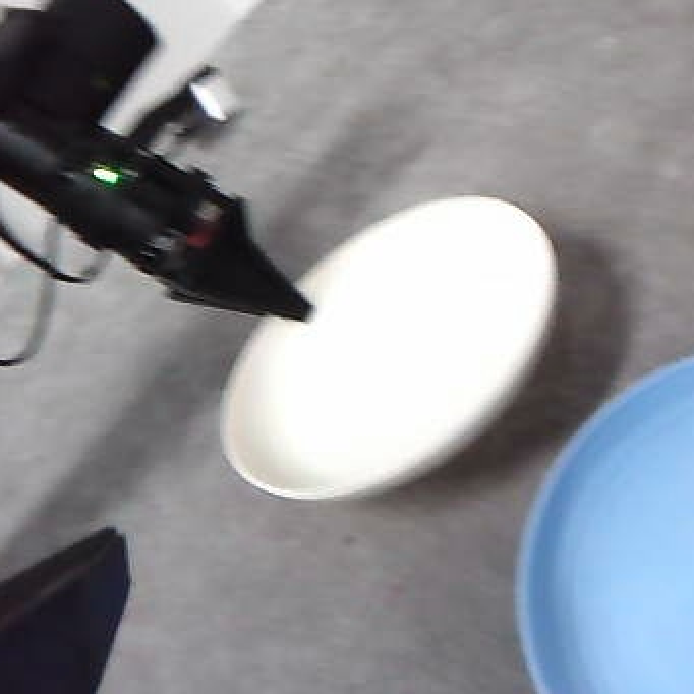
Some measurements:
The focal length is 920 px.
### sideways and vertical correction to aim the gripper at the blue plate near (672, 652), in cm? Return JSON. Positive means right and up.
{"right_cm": 8.1, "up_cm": -17.4}

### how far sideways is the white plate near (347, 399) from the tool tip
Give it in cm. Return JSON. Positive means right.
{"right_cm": -6.5}

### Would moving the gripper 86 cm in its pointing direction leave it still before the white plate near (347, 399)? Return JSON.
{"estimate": false}

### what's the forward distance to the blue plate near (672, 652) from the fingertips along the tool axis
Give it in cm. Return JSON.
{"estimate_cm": 18.6}

